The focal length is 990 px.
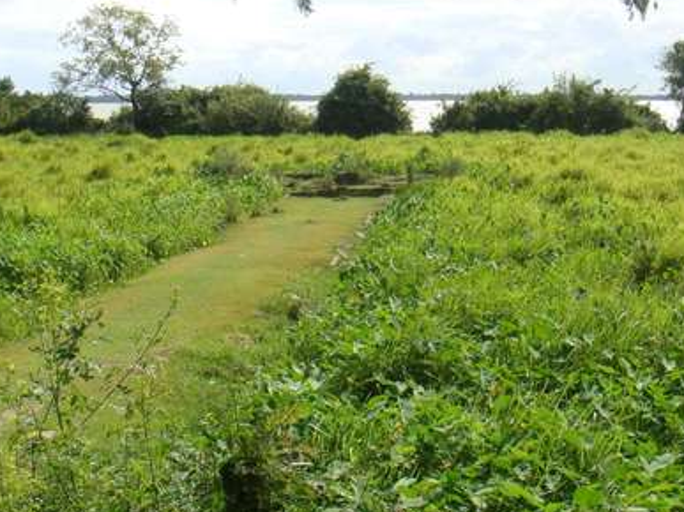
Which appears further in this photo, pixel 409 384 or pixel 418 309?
pixel 418 309

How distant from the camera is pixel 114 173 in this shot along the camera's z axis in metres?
18.2

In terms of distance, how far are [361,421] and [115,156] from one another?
1698cm

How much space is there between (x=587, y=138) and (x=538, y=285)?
64.8ft

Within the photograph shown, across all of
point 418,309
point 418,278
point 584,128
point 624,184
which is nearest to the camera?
point 418,309

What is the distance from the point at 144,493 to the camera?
385cm

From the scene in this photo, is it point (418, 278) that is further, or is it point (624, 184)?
point (624, 184)

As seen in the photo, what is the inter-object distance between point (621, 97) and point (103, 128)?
20368mm

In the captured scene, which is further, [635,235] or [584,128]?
[584,128]

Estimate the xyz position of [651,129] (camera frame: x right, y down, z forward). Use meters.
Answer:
(10.83, -4.42, 34.44)

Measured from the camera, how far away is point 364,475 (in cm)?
441

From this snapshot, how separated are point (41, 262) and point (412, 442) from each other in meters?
5.81

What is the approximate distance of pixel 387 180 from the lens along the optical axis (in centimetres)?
1989

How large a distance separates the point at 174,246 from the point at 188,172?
6595 mm

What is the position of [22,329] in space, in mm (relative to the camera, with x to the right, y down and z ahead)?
(-2579, 590, 8078)

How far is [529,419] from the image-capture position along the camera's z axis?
5063 millimetres

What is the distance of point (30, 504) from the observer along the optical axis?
3.51m

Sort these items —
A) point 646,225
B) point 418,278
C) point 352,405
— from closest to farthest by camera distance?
1. point 352,405
2. point 418,278
3. point 646,225

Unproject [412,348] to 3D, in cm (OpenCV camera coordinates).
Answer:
(45, 59, 628)

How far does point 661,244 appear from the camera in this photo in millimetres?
9057

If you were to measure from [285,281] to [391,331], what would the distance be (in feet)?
12.3

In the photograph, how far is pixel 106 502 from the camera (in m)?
3.69

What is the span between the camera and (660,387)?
5.64 meters
